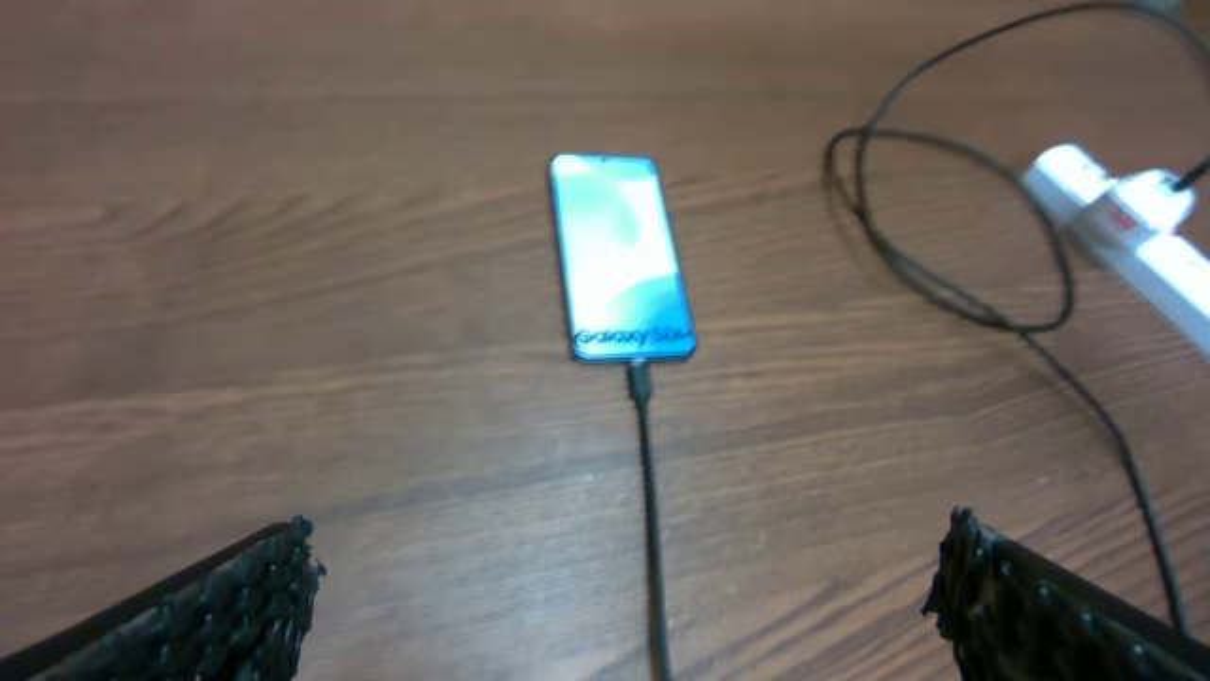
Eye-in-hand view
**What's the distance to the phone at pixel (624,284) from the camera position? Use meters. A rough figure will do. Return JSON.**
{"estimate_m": 0.38}

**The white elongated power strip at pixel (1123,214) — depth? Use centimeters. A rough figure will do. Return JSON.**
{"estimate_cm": 46}

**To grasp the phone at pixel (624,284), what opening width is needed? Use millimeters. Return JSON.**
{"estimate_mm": 74}

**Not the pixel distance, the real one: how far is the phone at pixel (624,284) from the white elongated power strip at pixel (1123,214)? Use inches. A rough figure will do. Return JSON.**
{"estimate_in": 16}

